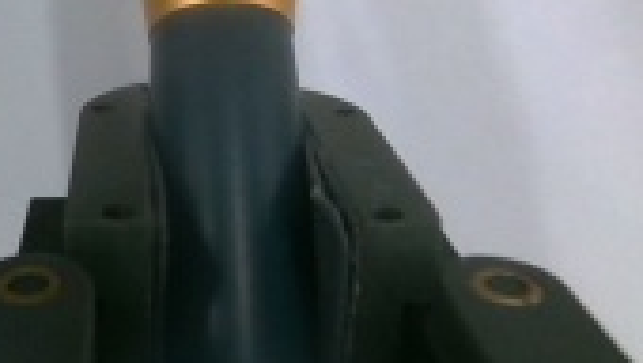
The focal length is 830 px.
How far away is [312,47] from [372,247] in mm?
119

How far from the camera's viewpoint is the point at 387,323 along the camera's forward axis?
0.07 m

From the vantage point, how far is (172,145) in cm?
7.5

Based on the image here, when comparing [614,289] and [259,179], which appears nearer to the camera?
[259,179]

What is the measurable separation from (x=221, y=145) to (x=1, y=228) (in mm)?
113

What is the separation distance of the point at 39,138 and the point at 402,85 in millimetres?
80

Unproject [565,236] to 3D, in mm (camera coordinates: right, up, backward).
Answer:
(49, -11, -186)

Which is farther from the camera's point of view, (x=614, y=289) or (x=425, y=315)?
(x=614, y=289)

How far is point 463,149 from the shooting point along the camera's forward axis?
0.608 ft

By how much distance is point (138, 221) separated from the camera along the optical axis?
66 millimetres

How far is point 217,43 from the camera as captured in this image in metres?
0.08

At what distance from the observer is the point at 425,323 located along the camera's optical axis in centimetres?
7.2

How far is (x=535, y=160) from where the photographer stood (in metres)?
0.19

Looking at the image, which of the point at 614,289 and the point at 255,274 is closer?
the point at 255,274

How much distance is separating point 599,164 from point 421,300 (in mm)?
126

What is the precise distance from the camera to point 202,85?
2.93 inches

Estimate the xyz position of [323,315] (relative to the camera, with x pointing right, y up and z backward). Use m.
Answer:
(0.000, -0.012, -0.076)

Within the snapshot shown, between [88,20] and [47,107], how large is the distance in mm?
22

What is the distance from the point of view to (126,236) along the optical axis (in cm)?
6.5

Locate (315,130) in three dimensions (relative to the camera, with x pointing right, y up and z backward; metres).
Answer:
(-0.001, 0.005, -0.086)
